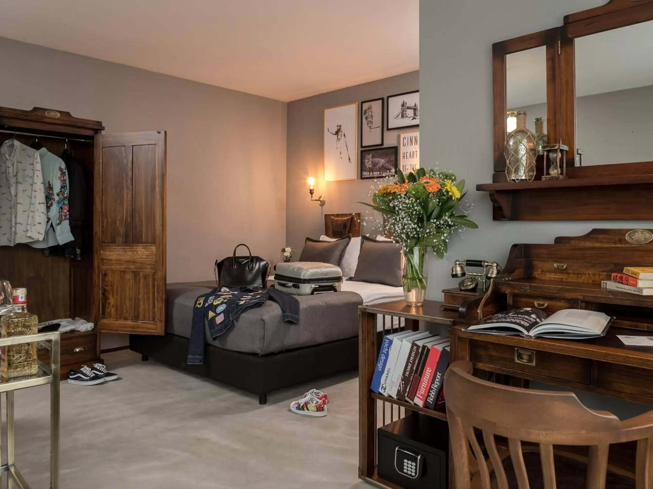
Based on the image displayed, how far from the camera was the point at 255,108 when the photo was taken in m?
6.00

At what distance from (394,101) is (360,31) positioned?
4.17 feet

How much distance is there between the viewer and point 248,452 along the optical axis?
256 centimetres

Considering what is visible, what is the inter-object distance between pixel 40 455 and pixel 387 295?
8.57 feet

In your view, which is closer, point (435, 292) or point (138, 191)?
point (435, 292)

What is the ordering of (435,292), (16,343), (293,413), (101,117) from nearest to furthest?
1. (16,343)
2. (435,292)
3. (293,413)
4. (101,117)

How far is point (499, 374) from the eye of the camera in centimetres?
221

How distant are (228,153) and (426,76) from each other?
144 inches

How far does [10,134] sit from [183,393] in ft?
8.48

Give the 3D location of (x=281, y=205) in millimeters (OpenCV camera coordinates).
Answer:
(-563, -486, 6315)

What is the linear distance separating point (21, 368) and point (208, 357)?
6.48 feet

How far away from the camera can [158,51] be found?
14.9 feet

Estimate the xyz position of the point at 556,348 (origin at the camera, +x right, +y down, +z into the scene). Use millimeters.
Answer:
(674, 305, 1465)

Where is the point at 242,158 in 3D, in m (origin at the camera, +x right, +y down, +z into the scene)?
(-0.98, -1.00, 5.87)

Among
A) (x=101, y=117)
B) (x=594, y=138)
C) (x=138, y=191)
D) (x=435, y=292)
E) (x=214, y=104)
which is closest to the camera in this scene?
(x=594, y=138)

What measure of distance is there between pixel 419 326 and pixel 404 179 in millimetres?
733

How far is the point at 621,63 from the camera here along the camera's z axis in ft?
6.05

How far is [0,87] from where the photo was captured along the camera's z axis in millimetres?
4201

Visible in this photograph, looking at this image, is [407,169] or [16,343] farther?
[407,169]

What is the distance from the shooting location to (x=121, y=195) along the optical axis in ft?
13.4

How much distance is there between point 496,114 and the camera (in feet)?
7.09

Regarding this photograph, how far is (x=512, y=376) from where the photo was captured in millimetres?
2188

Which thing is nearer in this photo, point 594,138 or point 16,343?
point 16,343
